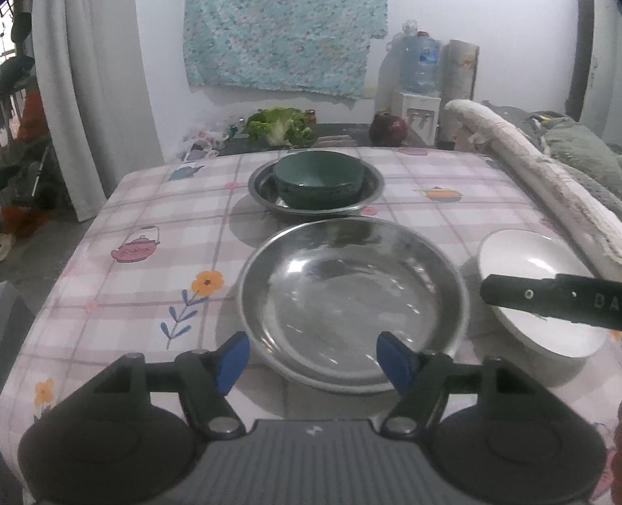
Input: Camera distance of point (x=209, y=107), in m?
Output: 1.953
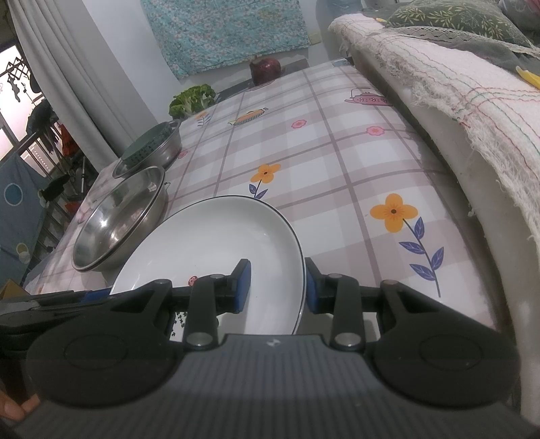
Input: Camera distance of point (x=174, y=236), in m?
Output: 0.208
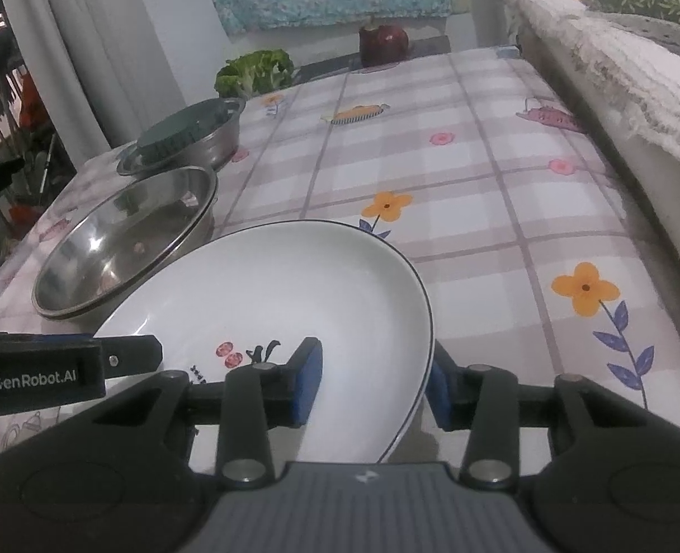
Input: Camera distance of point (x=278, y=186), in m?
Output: 0.360
